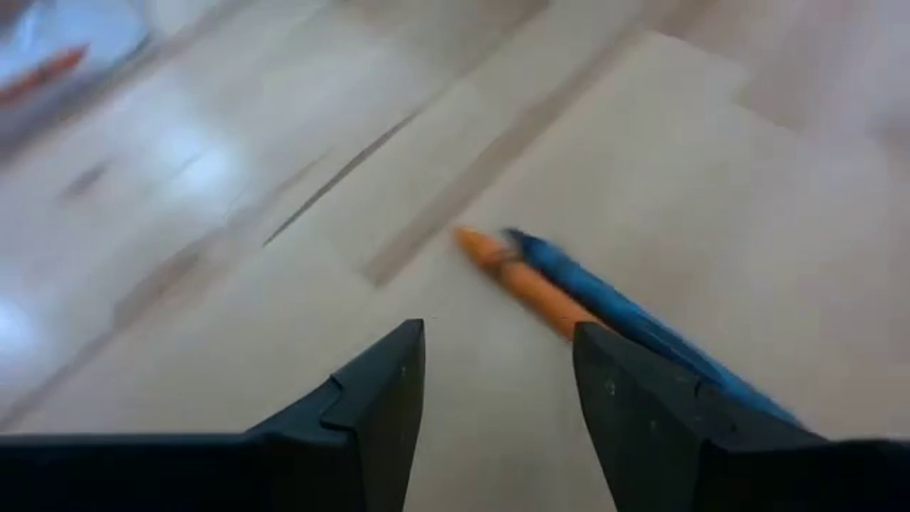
The blue crayon at (620, 313) is positioned to the gripper's right.
The orange crayon at (498, 260) is at a depth of 14.1 cm.
To be level with the blue crayon at (620, 313), the gripper must still advance 2.0 cm.
